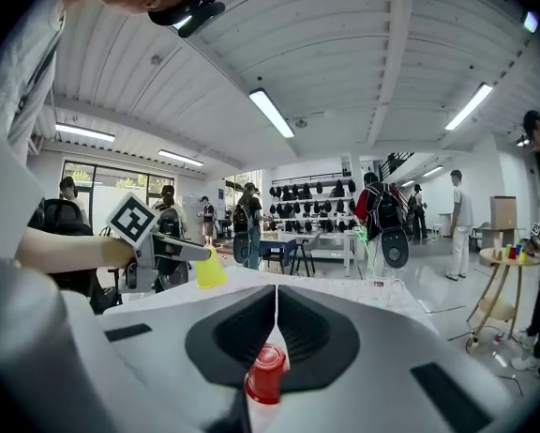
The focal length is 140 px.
Tell me the distance between the camera and point (186,134).
A) 2.59 m
B) 4.16 m
Answer:
A
How far would I have to move to get from point (179,110) to point (333,236) in a straight line?
A) 6.74 m
B) 1.94 m
C) 3.62 m
Answer:
C
What's the range from the camera to point (297,267)?
A) 5.51 m
B) 2.65 m
C) 23.85 m
D) 11.47 m
Answer:
B
